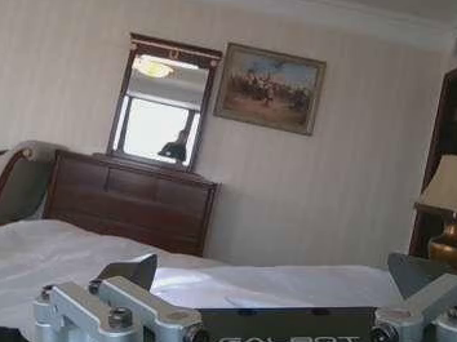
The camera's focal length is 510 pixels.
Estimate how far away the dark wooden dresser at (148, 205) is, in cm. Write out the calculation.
Actual span ≈ 109.6 cm
Edges: (51, 183), (210, 219)
Span in pixels = √((210 − 51)² + (219 − 183)²) = 163 px
Distance = focal length × actual span / span in pixels = 510 × 109.6 / 163 = 342.9 cm
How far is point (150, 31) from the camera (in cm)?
391.8
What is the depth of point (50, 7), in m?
3.920
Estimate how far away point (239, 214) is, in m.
3.847
